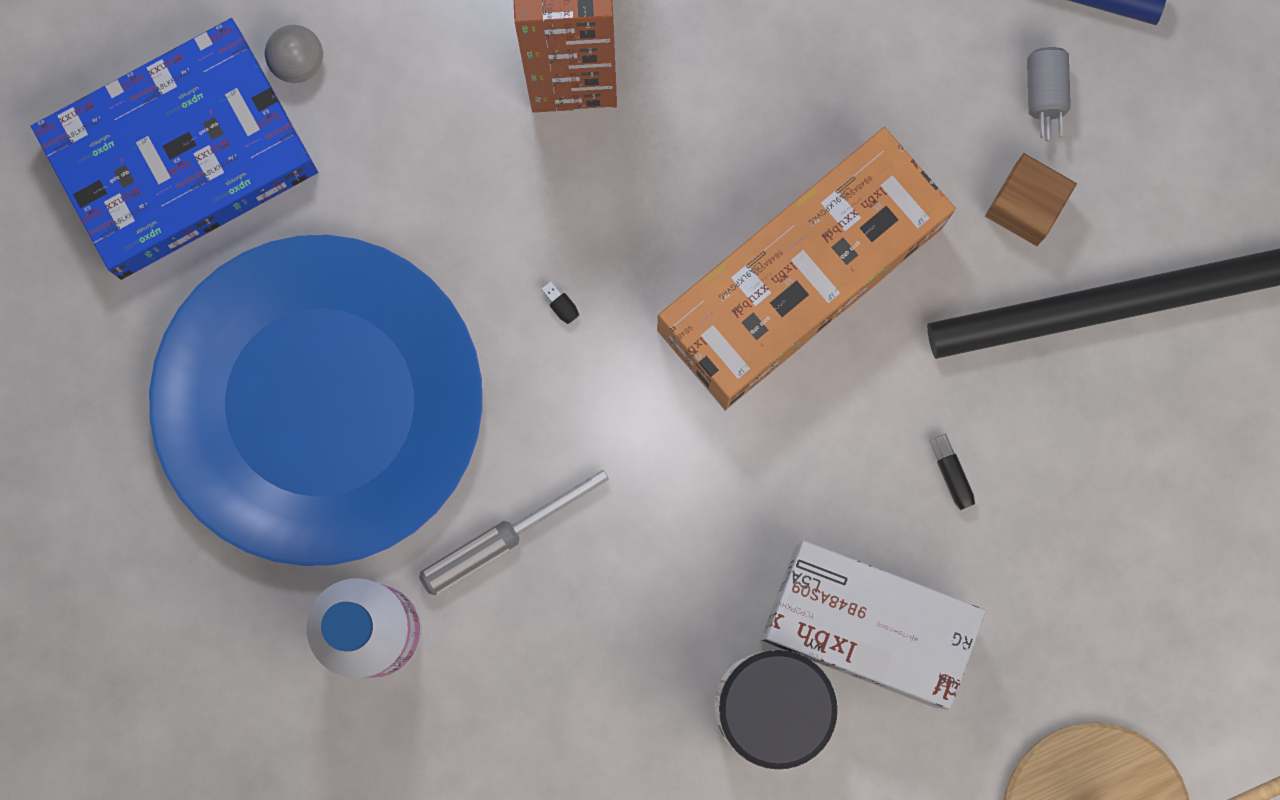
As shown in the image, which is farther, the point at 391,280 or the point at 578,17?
the point at 391,280

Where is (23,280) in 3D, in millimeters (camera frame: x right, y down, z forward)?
(-423, -82, 1556)

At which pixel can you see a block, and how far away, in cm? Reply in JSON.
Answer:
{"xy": [1030, 199], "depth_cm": 152.0}

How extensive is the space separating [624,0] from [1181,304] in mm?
436

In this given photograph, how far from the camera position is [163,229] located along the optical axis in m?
1.519

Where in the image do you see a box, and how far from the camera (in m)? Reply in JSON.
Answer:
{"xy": [804, 268], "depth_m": 1.484}

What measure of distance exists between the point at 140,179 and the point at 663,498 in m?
0.412

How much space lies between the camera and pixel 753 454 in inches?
60.69

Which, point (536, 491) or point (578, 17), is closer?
point (578, 17)

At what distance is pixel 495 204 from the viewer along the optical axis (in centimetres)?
156.2

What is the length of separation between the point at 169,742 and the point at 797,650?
1.400 feet

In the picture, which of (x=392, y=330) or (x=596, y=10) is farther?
(x=392, y=330)

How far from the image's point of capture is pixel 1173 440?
1.543 metres

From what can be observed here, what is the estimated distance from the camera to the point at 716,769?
1.516 m

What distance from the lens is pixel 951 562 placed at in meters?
1.533

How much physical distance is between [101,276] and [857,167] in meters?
0.521

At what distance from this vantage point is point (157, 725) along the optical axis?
152.0 centimetres

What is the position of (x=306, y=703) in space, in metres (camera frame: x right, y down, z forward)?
(-0.224, 0.203, 1.522)

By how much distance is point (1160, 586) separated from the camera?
1.531 meters
